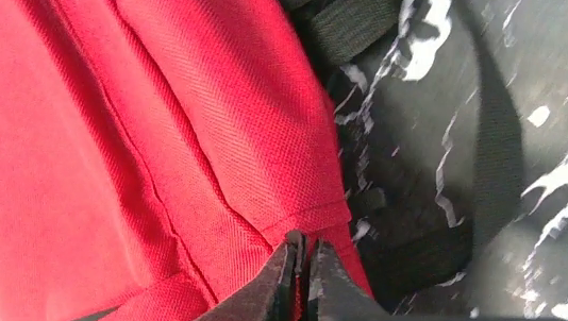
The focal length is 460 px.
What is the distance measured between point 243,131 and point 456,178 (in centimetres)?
10.2

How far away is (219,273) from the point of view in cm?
16.5

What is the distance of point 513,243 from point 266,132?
11.8cm

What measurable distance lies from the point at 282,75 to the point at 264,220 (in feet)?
0.177

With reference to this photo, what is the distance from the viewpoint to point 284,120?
0.159 m

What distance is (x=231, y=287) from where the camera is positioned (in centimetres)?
16.1

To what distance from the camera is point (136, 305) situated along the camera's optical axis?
188mm

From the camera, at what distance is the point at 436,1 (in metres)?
0.198

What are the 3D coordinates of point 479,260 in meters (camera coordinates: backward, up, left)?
(-0.197, -0.045, -0.088)

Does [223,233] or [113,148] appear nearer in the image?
[223,233]

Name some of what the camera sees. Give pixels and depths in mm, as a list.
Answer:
- black strap (494, 129): 187 mm
- red bag fabric (111, 151): 200 mm

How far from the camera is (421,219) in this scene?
211mm

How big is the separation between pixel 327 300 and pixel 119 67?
147 millimetres

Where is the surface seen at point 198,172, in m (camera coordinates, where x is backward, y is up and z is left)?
(-0.169, -0.005, 0.030)

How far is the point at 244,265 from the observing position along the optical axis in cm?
15.8

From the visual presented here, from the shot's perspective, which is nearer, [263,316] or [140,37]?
[263,316]

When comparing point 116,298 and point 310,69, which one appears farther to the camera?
point 116,298

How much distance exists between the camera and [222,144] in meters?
0.160
